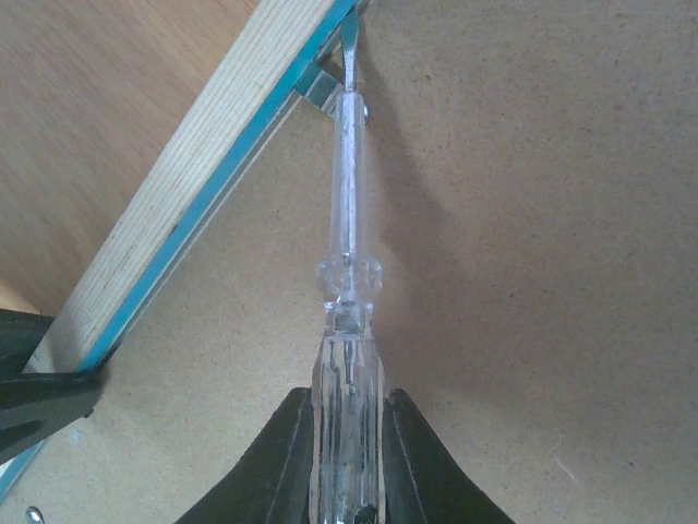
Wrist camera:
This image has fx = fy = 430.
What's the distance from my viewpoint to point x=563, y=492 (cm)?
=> 10.2 centimeters
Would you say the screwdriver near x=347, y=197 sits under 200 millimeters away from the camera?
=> Yes
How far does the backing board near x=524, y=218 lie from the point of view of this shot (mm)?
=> 97 millimeters
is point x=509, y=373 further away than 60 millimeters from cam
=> Yes
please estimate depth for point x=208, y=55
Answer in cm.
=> 11.8 centimeters
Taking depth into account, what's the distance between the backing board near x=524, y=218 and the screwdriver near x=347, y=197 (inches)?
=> 1.6 inches
